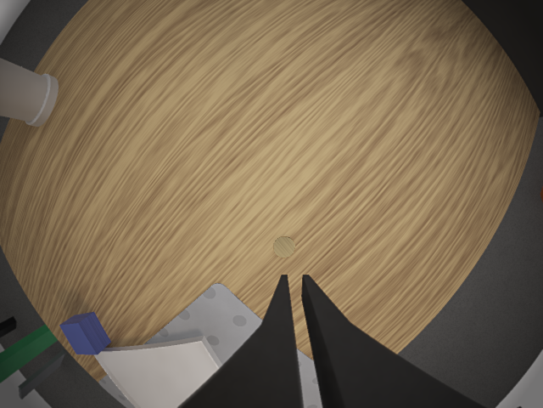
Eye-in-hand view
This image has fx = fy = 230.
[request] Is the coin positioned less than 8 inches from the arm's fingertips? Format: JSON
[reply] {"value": true}
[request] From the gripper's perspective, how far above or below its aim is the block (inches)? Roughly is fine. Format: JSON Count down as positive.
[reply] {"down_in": 6}
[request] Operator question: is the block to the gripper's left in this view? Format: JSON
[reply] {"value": true}
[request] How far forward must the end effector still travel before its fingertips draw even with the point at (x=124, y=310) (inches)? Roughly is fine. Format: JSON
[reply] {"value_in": 5}
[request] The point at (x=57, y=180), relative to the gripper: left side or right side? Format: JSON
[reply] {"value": "left"}
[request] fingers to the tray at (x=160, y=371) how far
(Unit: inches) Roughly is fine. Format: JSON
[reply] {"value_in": 12}
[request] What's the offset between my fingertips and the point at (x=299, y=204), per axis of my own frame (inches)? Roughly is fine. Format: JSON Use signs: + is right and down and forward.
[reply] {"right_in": 1, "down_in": -2, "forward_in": 5}
